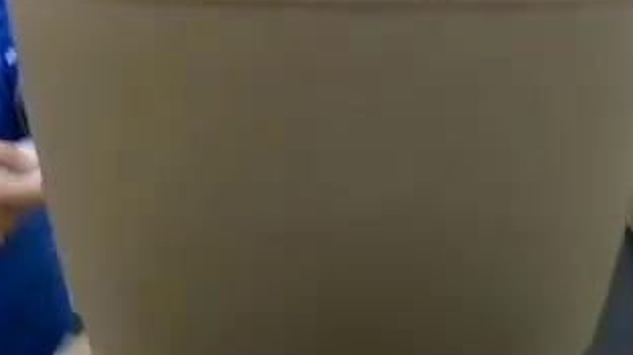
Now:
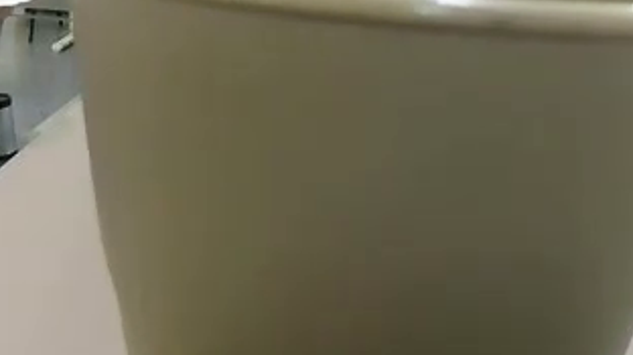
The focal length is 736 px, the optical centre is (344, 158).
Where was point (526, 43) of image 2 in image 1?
on the gripper
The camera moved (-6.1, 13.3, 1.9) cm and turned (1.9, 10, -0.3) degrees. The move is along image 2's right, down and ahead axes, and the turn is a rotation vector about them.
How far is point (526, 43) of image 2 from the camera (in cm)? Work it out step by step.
Match in image 1: it moves with the camera, so can't triangulate
Depth by eye ~ 5.7 cm
